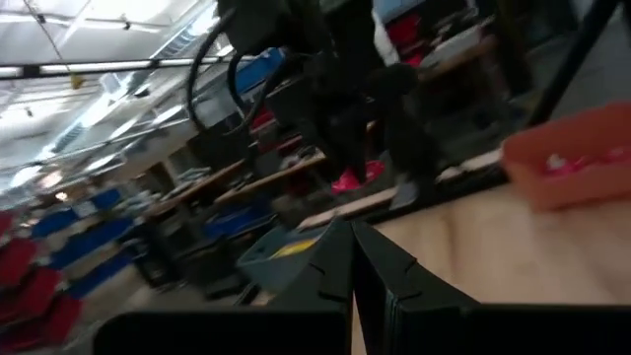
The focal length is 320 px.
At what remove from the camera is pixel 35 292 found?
9.063 feet

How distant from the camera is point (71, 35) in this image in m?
3.022

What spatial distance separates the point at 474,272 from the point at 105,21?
4077mm

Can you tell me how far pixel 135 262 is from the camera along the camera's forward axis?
3756 mm

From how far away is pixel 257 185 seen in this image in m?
3.008

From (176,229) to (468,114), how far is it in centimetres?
321.3

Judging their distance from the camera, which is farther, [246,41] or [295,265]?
[295,265]

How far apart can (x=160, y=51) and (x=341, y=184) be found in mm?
4183

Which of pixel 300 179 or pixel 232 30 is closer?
pixel 232 30

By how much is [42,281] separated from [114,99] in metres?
2.407

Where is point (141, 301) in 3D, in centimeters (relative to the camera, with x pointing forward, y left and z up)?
(376.6, 209.4, -144.1)

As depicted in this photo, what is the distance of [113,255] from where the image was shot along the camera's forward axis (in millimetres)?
3966

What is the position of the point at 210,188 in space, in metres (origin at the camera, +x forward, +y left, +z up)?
(3.650, 1.224, -0.099)

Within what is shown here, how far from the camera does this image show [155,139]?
4.723 metres

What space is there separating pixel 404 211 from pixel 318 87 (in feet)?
1.377

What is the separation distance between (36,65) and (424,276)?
11.221 feet

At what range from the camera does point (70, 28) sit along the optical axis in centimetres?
296.7

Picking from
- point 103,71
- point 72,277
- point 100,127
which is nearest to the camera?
point 103,71

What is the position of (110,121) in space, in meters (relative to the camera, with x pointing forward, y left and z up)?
(4.564, 2.979, 0.842)

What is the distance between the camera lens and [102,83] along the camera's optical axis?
4.047 metres

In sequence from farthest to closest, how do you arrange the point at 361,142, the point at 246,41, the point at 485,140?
the point at 485,140, the point at 361,142, the point at 246,41

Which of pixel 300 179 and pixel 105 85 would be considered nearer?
pixel 300 179

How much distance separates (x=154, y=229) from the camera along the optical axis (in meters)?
3.509
